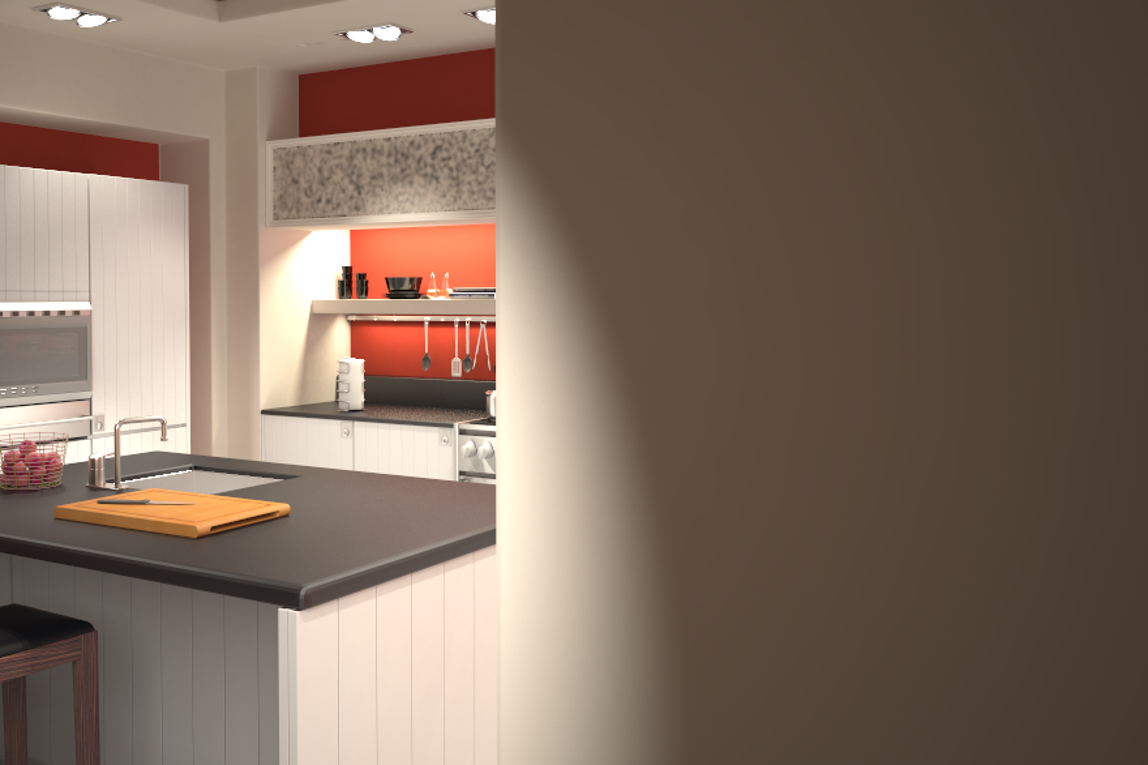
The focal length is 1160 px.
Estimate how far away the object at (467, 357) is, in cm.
687.2
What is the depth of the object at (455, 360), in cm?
697.3
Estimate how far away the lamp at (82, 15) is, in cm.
544.8
